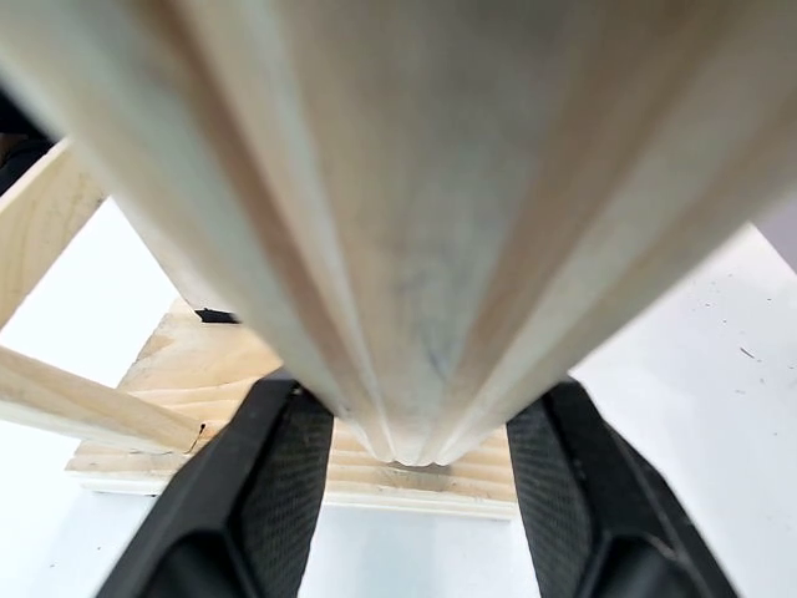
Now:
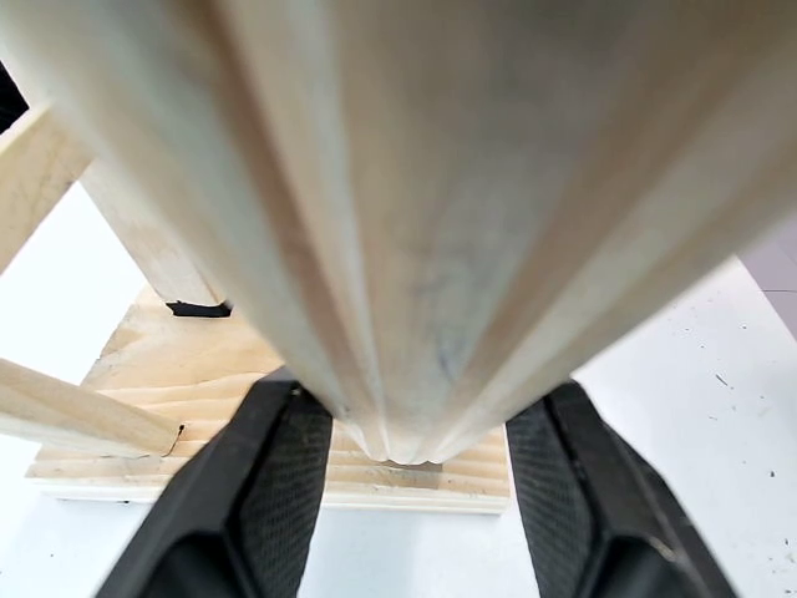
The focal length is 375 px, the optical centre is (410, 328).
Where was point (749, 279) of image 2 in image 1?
[771, 253]
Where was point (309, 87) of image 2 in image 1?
moved
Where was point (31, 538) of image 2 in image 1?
[70, 530]
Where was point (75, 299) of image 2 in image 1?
[107, 307]
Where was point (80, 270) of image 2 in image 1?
[111, 281]
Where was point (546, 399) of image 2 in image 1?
on the gripper
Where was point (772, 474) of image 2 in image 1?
out of view
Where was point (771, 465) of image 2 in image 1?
out of view
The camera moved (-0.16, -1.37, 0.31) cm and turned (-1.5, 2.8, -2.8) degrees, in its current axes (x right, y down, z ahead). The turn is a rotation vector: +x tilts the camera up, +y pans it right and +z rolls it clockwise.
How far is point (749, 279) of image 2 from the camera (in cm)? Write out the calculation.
In image 1: (771, 253)
Lens distortion: small
With the camera's turn undone = (771, 253) rotated by (1.5, -2.8, 2.8) degrees = (742, 263)
Disparity in y = 263 - 279 = -16 px
Pixels from centre = 263 - 328 = -65 px
Depth = (focal length * move down - pixels from centre * move ahead) / disparity = (375 * (-1.37) - (-65) * 0.31) / (-16) = (-513.75 - (-20.15)) / (-16) = -493.6 / (-16) = 30.9 cm
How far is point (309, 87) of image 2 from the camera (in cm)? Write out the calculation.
In image 1: it moved, so can't triangulate
Estimated depth ~ 3.4 cm
